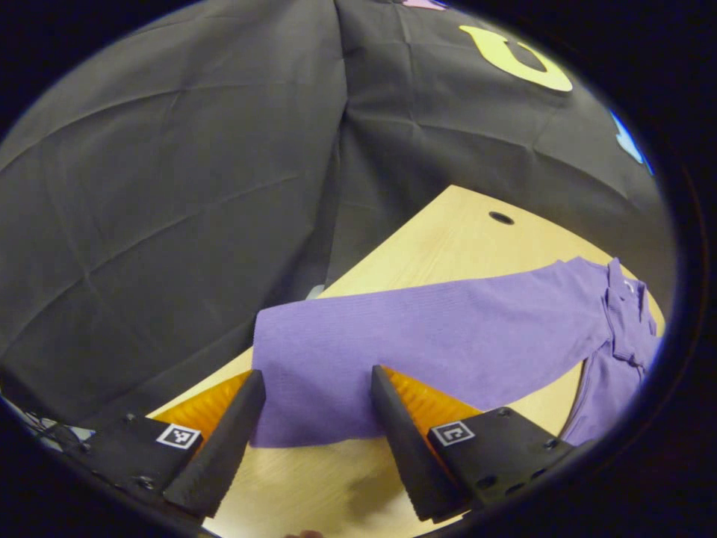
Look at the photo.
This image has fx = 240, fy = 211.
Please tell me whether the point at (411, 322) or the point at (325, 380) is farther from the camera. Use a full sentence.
In this photo, of the point at (411, 322) and the point at (325, 380), the more distant one is the point at (411, 322).
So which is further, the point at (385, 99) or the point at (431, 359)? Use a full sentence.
Comparing how far the point at (385, 99) and the point at (431, 359) are from the camera, the farther is the point at (385, 99).
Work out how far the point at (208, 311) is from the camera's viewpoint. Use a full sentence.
The estimated depth of the point at (208, 311) from the camera is 62.1cm.
